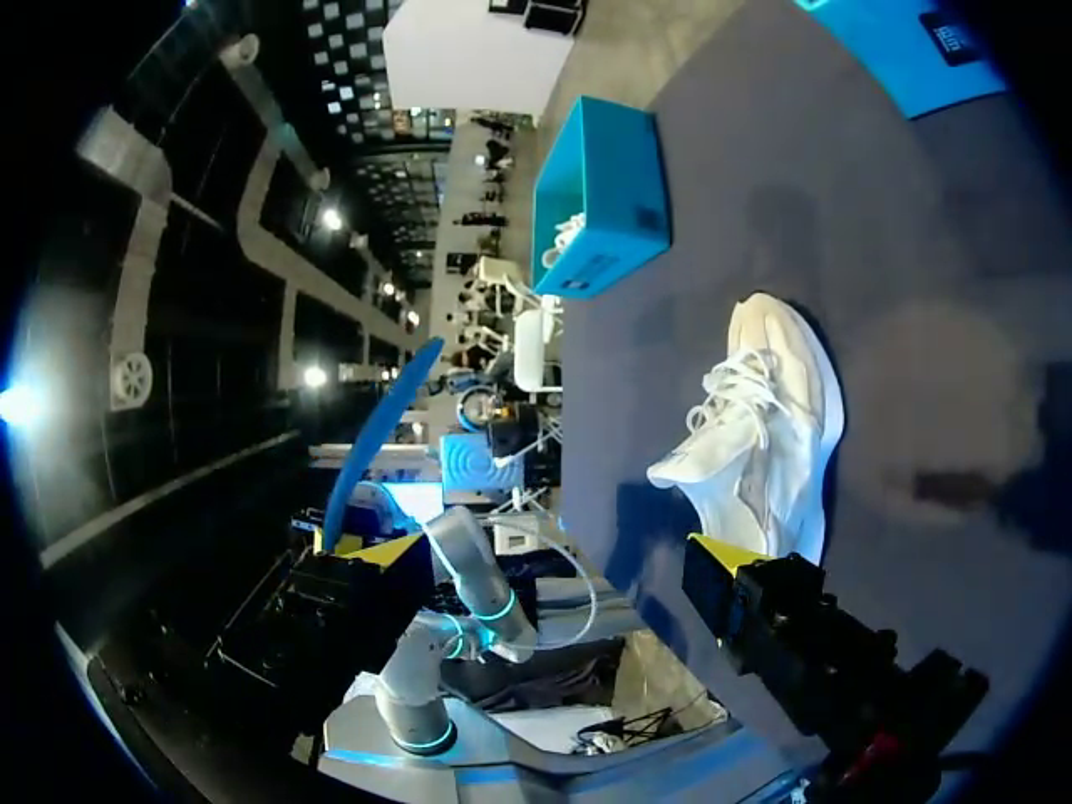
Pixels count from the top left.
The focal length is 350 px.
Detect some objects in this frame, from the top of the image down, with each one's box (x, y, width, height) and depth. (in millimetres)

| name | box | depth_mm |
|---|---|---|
| blue box | [531, 95, 139, 203] | 438 |
| white chair | [476, 256, 65, 59] | 2705 |
| white sneaker | [647, 293, 197, 271] | 230 |
| white chair | [514, 308, 49, 86] | 1826 |
| white chair | [462, 325, 47, 28] | 4629 |

